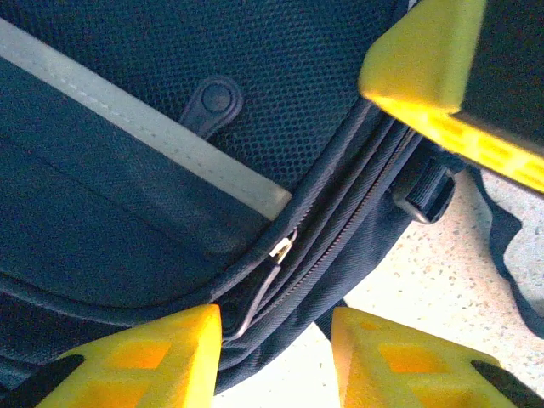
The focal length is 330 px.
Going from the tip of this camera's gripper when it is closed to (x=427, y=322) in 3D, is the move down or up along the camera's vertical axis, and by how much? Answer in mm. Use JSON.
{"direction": "down", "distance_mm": 45}

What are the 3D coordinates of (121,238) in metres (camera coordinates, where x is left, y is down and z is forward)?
(0.044, 0.010, 0.097)

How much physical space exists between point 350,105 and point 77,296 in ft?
0.32

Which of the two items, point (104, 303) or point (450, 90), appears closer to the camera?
point (450, 90)

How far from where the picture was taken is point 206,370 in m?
0.08

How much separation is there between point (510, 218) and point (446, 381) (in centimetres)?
22.7

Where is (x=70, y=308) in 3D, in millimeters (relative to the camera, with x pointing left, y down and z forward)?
(59, 31, 97)

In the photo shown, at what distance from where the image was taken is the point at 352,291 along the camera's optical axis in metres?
0.22

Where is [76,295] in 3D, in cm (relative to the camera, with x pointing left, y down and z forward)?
(5.8, 2.7, 9.7)

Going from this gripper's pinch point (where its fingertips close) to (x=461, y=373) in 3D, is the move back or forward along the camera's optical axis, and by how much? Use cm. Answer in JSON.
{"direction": "back", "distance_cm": 3.4}

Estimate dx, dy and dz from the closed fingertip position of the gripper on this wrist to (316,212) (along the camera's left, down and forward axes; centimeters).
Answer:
(-1.4, -3.1, 1.8)

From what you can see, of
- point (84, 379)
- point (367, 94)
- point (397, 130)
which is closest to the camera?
point (84, 379)

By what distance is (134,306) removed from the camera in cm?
9.8

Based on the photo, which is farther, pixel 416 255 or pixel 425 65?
pixel 416 255

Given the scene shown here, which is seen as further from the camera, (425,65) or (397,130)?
(397,130)

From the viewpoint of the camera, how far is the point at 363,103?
0.10 metres

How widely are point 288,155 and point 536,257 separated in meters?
0.23

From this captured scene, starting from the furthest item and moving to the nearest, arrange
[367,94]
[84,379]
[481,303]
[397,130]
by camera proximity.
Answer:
[481,303] > [397,130] > [367,94] > [84,379]

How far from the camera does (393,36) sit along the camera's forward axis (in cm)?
8.4

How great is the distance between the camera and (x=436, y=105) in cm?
6.7

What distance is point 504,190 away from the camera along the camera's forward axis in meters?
0.24

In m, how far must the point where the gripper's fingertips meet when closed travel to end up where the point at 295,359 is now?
0.13

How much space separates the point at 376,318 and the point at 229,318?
46mm

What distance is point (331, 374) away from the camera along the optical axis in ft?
0.68

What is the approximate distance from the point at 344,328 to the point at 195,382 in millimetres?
36

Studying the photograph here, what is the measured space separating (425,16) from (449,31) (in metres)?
0.01

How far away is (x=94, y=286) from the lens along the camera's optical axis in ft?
0.32
